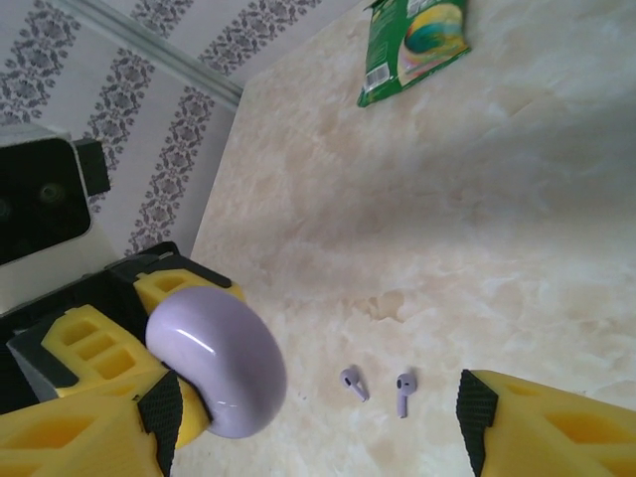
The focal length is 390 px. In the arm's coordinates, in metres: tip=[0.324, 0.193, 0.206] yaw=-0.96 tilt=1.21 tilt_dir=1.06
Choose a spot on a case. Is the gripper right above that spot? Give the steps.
Case: at (214, 363)
Spot straight below the gripper: (602, 436)
Gap right in the image ≈ -0.024 m
Gap up in the image ≈ 0.008 m
Image right, in the arm's axes = (cos(yaw), sin(yaw)) = (cos(-0.96), sin(-0.96)) = (0.574, -0.819)
Image up, in the arm's axes = (-sin(yaw), cos(yaw)) = (0.819, 0.574)
Move = gap right × image right + gap up × image up = -0.024 × (0.574, -0.819) + 0.008 × (0.819, 0.574) = (-0.007, 0.024) m
Target = tip + move = (0.324, 0.193) + (-0.007, 0.024) = (0.317, 0.217) m
Length of the move = √((-0.007)² + 0.024²) = 0.025 m
Lined up (within 0.02 m)? 0.025 ≥ 0.02, so no
